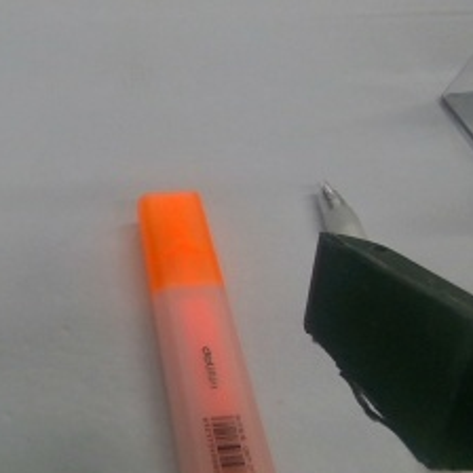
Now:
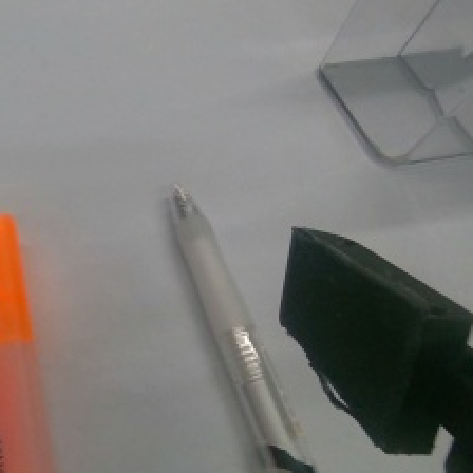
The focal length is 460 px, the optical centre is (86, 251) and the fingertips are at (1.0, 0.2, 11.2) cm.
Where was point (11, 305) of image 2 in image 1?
[204, 255]
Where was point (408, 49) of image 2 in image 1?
out of view
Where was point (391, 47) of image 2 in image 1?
out of view
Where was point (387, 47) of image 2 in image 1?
out of view
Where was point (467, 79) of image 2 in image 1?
out of view
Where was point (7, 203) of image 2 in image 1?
[188, 184]
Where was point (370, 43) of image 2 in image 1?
out of view
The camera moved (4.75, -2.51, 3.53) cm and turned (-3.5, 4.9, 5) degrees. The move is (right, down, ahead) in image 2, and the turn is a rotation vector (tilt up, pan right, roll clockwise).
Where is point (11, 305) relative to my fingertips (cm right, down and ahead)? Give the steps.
Same point in image 1: (204, 255)
Lens distortion: small
With the camera's turn undone = (204, 255) rotated by (3.5, -4.9, -5) degrees = (162, 219)
Shift in x = 162 - 11 = 151 px
Pixels from centre = 162 - 86 = 76 px
Depth = (focal length × move right - pixels from centre × move ahead) / shift = (460 × 4.75 - 76 × 3.53) / 151 = (2185 - 268.28) / 151 = 1916.72 / 151 = 12.7 cm
Right of the camera = (x - centre x) × depth / focal length = (11 - 86) × 12.7 / 460 = -2.1 cm
Down from the camera = (y - centre y) × depth / focal length = (305 - 251) × 12.7 / 460 = 1.5 cm
From the fingertips = (right, down, depth) - fingertips = (-2.1, 1.5, 12.7) - (1.0, 0.2, 11.2) = (-3.1, 1.3, 1.5) cm
Between the fingers? maybe
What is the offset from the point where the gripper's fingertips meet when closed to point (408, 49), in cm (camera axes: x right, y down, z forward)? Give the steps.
Same point in image 1: out of view, so can't triangulate
Depth by eye ≈ 18.4 cm
Right of the camera ≈ 13.0 cm
Down from the camera ≈ -8.2 cm
From the fingertips = (right, down, depth) - fingertips = (13.0, -8.2, 18.4) - (1.0, 0.2, 11.2) = (12.0, -8.4, 7.2) cm
Between the fingers? no
